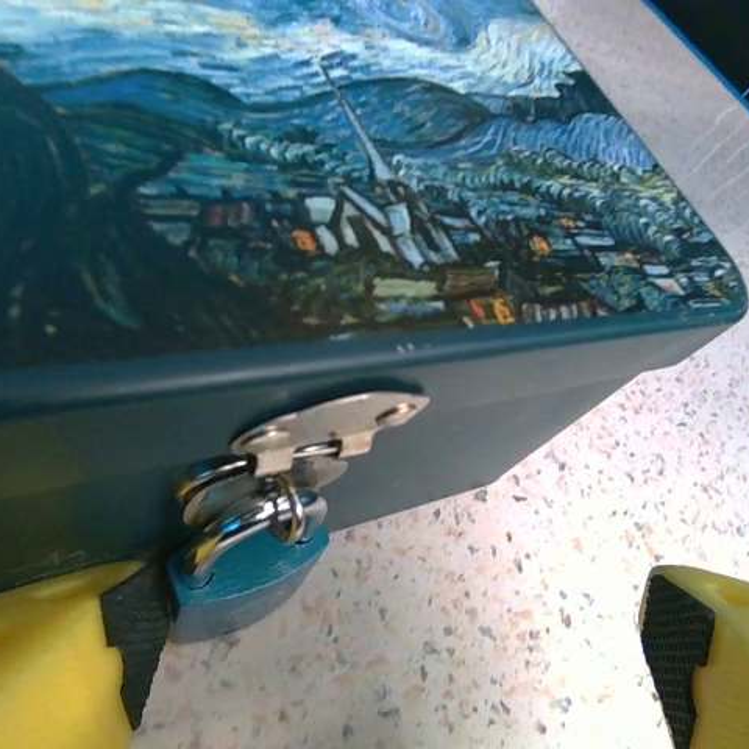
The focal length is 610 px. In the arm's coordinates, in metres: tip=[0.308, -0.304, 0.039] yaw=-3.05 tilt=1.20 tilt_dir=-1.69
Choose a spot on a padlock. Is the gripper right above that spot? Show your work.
Padlock: pixel (247, 565)
Going straight down, the gripper lands at: (324, 642)
Gap right in the picture ≈ -0.023 m
Gap up in the picture ≈ 0.002 m
Picture right, in the arm's axes = (cos(yaw), sin(yaw)) = (cos(-3.05), sin(-3.05)) = (-0.996, -0.091)
Picture up, in the arm's axes = (-sin(yaw), cos(yaw)) = (0.091, -0.996)
Move = gap right × picture right + gap up × picture up = -0.023 × (-0.996, -0.091) + 0.002 × (0.091, -0.996) = (0.023, 0.000) m
New position = tip + move = (0.308, -0.304) + (0.023, 0.000) = (0.331, -0.304) m
Distance to move = √(0.023² + 0.000²) = 0.023 m
Lined up (within 0.02 m)? 0.023 ≥ 0.02, so no
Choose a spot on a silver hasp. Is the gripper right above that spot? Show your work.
Silver hasp: pixel (330, 429)
Going straight down, the gripper lands at: (324, 642)
Gap right in the picture ≈ -0.025 m
Gap up in the picture ≈ 0.005 m
Picture right, in the arm's axes = (cos(yaw), sin(yaw)) = (cos(-3.05), sin(-3.05)) = (-0.996, -0.091)
Picture up, in the arm's axes = (-sin(yaw), cos(yaw)) = (0.091, -0.996)
Move = gap right × picture right + gap up × picture up = -0.025 × (-0.996, -0.091) + 0.005 × (0.091, -0.996) = (0.025, -0.003) m
New position = tip + move = (0.308, -0.304) + (0.025, -0.003) = (0.333, -0.307) m
Distance to move = √(0.025² + (-0.003)²) = 0.025 m
Lined up (within 0.02 m)? 0.025 ≥ 0.02, so no
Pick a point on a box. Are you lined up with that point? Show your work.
Box: pixel (359, 234)
Going straight down, the gripper lands at: (324, 642)
Gap right in the picture ≈ -0.027 m (measured parallel to the ground, though from here the point appears right of the landing spot)
Gap up in the picture ≈ 0.024 m
Picture right, in the arm's axes = (cos(yaw), sin(yaw)) = (cos(-3.05), sin(-3.05)) = (-0.996, -0.091)
Picture up, in the arm's axes = (-sin(yaw), cos(yaw)) = (0.091, -0.996)
Move = gap right × picture right + gap up × picture up = -0.027 × (-0.996, -0.091) + 0.024 × (0.091, -0.996) = (0.029, -0.021) m
New position = tip + move = (0.308, -0.304) + (0.029, -0.021) = (0.337, -0.325) m
Distance to move = √(0.029² + (-0.021)²) = 0.036 m
Lined up (within 0.02 m)? 0.036 ≥ 0.02, so no
